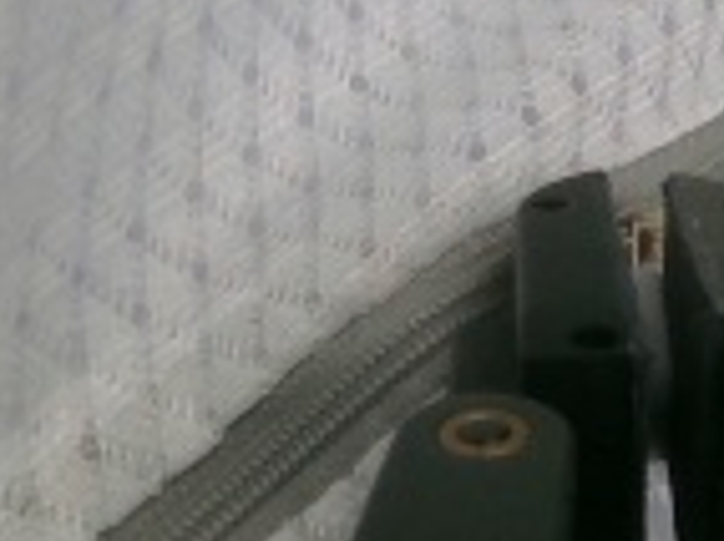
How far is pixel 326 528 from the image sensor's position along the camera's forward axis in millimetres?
101

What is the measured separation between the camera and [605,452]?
0.277ft

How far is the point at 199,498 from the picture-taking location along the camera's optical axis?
9.6 centimetres

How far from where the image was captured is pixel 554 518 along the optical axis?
0.067m

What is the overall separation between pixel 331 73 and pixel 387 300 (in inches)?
0.91

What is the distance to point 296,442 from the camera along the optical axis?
0.100 metres

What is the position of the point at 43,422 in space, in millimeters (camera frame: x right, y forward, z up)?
(-25, 93, -12)

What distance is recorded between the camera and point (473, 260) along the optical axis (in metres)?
0.113

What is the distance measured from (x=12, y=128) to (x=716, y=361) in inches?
2.72

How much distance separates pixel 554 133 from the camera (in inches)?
4.86

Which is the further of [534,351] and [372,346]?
[372,346]

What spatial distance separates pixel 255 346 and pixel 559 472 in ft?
0.123

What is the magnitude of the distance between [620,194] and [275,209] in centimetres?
4.3

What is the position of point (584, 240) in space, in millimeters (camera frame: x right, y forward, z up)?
(21, 100, 3)

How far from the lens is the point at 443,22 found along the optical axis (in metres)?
0.123

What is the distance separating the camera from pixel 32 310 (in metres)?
0.104

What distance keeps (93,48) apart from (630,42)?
0.063 m

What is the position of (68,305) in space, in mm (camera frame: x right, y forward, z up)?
(-25, 101, -3)
